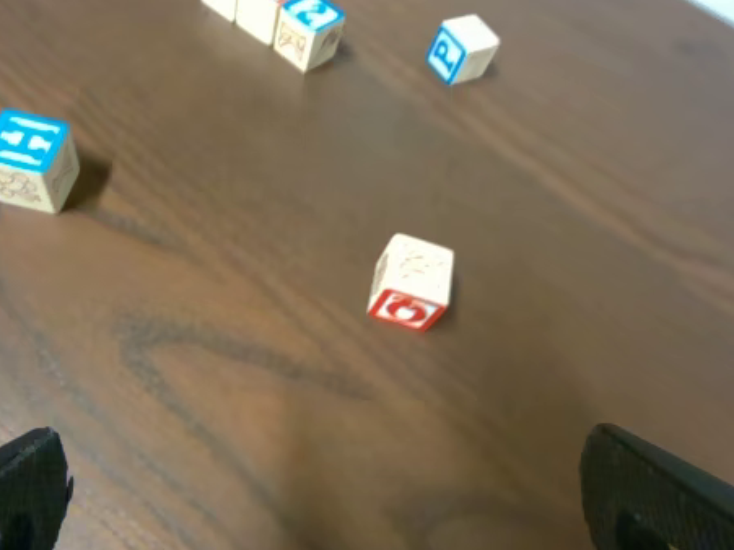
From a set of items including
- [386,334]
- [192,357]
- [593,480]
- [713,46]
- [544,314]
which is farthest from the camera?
[713,46]

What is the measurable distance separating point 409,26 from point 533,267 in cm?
20.2

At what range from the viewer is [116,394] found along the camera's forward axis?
0.678 ft

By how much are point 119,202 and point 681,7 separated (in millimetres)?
523

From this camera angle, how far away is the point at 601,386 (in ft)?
0.903

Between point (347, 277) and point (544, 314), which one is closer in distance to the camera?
point (347, 277)

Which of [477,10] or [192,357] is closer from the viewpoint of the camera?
[192,357]

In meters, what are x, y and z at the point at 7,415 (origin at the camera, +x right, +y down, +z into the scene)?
(-0.139, 0.055, 0.191)

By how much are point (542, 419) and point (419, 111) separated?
0.198 m

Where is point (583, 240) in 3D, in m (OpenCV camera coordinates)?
(0.126, -0.021, 0.323)

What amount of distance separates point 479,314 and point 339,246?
0.260 ft

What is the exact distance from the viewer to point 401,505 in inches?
8.60

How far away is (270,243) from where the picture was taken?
0.861ft

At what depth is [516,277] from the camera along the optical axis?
0.968 ft

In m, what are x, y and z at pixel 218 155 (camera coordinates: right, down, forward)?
(-0.081, -0.065, 0.280)

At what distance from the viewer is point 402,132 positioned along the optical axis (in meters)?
0.328

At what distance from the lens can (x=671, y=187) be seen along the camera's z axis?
1.215 ft

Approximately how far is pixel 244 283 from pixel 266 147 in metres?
0.088

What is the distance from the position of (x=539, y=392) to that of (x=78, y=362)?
21.0 cm

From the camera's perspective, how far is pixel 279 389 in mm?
227

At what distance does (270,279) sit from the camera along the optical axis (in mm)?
252

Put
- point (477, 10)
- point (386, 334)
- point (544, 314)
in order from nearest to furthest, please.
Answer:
point (386, 334), point (544, 314), point (477, 10)

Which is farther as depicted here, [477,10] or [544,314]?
[477,10]
